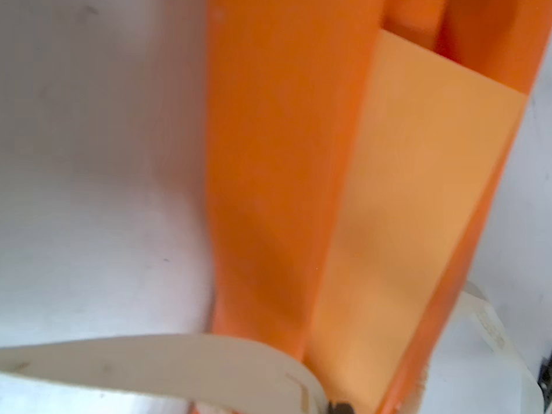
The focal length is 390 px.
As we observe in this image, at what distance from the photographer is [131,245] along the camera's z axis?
0.145m

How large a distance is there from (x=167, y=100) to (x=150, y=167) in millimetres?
23

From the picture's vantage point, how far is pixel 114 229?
0.142 m

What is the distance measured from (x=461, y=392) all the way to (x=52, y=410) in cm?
31.9

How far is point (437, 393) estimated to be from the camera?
0.300 metres

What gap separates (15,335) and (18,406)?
0.022 metres

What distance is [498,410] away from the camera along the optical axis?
1.285 feet

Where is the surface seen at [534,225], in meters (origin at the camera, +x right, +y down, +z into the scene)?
(0.272, 0.019, 0.375)

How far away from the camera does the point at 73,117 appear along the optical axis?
0.428ft

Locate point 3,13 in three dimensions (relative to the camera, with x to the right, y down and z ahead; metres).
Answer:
(-0.073, -0.050, 0.118)

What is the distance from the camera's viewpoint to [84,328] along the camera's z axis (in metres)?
0.142

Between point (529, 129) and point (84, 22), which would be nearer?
point (84, 22)

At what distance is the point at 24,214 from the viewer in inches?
5.03

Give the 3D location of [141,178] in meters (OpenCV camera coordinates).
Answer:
(-0.046, -0.009, 0.144)

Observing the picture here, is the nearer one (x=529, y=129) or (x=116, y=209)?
(x=116, y=209)

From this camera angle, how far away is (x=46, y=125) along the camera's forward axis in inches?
5.01

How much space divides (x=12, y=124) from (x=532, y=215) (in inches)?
16.39

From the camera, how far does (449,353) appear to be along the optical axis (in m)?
0.304
